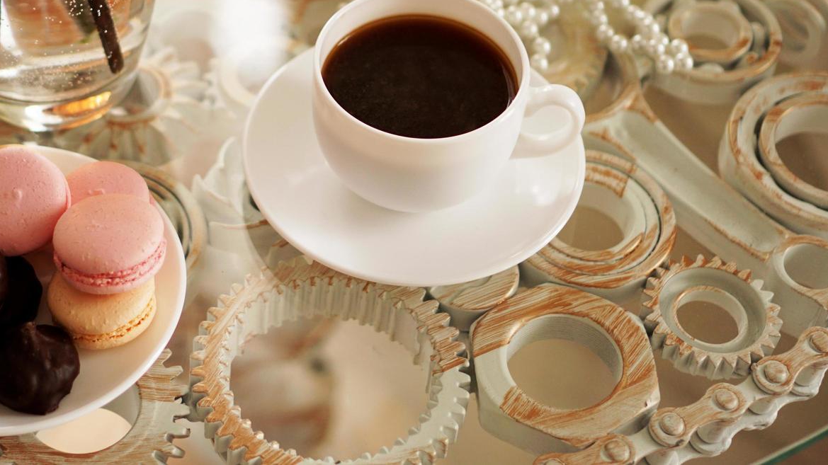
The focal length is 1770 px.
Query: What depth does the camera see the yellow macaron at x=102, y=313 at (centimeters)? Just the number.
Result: 69.4
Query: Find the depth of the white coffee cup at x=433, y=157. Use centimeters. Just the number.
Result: 71.1
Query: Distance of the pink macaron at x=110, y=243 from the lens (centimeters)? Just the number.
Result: 69.0
